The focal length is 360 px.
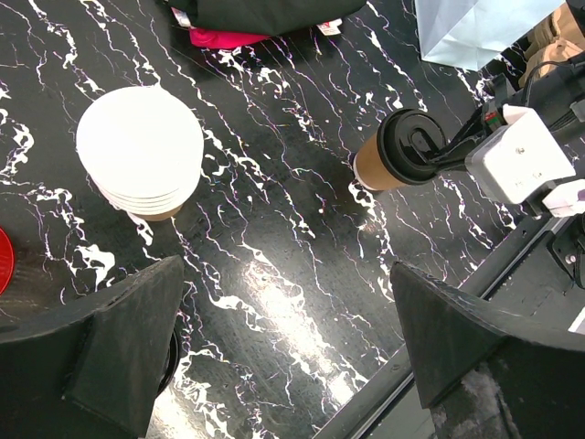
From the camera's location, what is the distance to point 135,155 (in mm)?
259

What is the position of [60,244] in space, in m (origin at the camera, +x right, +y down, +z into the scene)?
(-0.235, 0.022, 0.356)

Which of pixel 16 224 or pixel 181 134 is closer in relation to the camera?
pixel 181 134

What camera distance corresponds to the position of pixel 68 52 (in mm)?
399

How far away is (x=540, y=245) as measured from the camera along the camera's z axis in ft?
1.789

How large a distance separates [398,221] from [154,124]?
1.097ft

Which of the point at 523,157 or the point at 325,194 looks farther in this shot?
the point at 325,194

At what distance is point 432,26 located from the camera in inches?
21.06

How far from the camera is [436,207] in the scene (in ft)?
1.653

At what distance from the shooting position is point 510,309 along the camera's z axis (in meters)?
0.501

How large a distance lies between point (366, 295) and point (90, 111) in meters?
0.349

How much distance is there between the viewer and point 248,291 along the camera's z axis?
1.318 feet

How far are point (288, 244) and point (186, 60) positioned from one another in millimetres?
260

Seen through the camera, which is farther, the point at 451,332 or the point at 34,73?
the point at 34,73

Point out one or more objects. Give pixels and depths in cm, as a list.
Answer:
- stacked paper cups [139,150]: 26.0 cm
- takeout coffee [388,156]: 38.4 cm

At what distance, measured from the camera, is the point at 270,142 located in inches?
17.67

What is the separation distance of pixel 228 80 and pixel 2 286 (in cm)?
32.8

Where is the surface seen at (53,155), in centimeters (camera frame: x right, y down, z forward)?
(-25.3, -7.1, 37.1)
